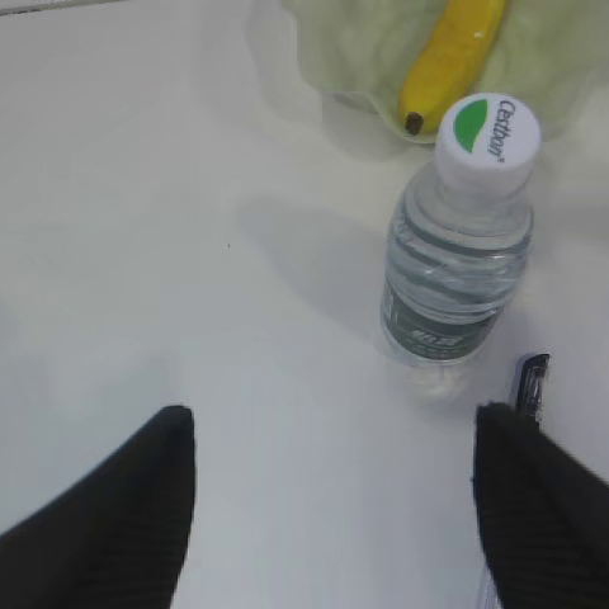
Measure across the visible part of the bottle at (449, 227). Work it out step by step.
Physical size ≈ 5.4 cm
Edges: (390, 221), (530, 236)
Apparent size = √((530 − 390)² + (236 − 221)²) = 141 px
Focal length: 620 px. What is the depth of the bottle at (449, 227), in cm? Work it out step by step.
Depth = focal length × physical size ÷ apparent size = 620 × 5.4 ÷ 141 = 23.7 cm
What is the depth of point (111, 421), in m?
0.343
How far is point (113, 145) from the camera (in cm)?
42.2
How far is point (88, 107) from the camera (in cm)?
43.6
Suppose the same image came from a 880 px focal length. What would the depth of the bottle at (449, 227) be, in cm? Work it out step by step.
Depth = focal length × physical size ÷ apparent size = 880 × 5.4 ÷ 141 = 33.7 cm
